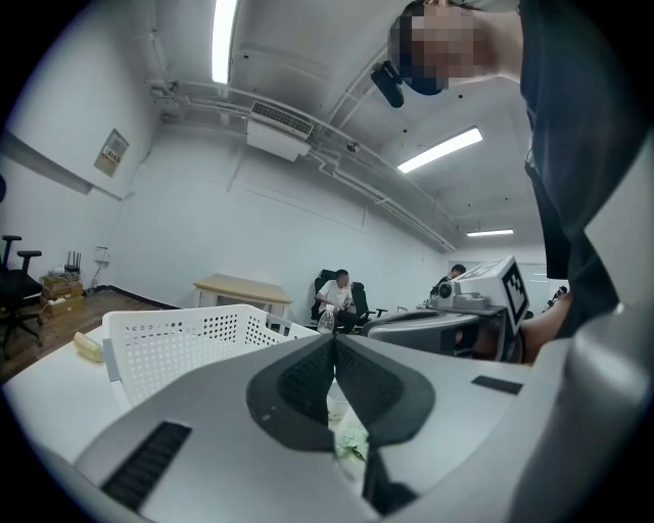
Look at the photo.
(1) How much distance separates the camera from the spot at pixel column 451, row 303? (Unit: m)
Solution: 0.150 m.
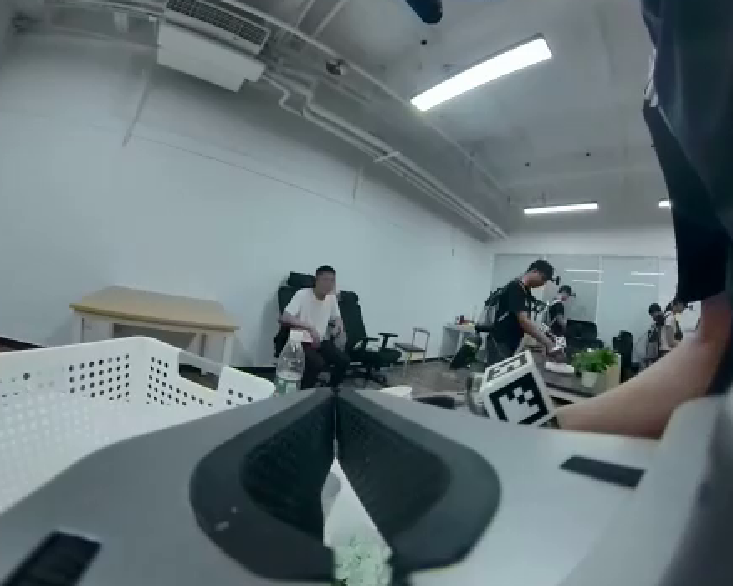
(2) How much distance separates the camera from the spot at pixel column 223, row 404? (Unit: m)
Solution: 0.303 m.
